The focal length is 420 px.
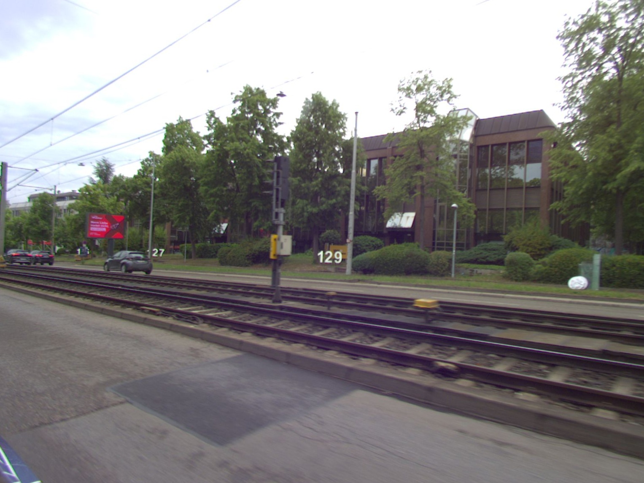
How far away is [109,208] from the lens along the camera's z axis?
54193 mm

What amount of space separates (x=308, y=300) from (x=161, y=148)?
38.6 meters

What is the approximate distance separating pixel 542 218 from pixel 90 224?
4466 cm

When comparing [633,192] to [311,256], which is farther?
[311,256]

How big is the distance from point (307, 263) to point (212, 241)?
25.5 meters

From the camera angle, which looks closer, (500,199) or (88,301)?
(88,301)

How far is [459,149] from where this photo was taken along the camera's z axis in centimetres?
3548

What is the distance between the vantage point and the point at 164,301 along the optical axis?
1214cm

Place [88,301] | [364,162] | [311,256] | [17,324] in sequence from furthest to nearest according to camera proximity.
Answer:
[311,256] → [364,162] → [88,301] → [17,324]

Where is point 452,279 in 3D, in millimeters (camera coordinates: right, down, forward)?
(7336, 2068, 23511)

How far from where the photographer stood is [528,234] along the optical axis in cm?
2605

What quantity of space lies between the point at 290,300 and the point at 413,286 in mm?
9662

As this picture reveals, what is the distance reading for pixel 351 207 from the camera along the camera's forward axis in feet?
103

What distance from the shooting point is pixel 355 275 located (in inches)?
985

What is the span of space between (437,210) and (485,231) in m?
3.79

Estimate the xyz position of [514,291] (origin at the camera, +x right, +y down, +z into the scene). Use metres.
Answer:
(7.76, 1.95, 16.78)

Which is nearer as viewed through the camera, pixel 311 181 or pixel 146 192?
pixel 311 181

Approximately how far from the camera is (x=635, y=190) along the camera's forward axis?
65.6 ft

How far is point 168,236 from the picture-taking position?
216 feet

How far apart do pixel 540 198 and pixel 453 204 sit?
6.64 meters

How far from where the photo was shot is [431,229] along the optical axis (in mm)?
33607

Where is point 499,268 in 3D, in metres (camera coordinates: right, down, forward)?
(10.22, 1.52, 23.95)

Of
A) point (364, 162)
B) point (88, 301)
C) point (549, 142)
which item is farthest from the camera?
point (364, 162)
